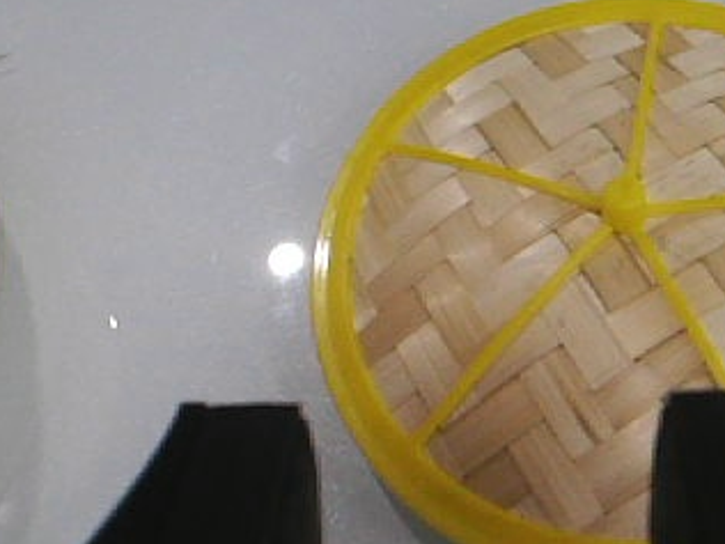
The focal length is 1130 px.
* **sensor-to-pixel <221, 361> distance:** 41.6 centimeters
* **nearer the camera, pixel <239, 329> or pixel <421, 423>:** Pixel <421, 423>
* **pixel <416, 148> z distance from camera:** 41.1 centimeters
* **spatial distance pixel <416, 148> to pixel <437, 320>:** 7.1 centimeters
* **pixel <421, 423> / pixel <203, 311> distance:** 10.5 centimeters
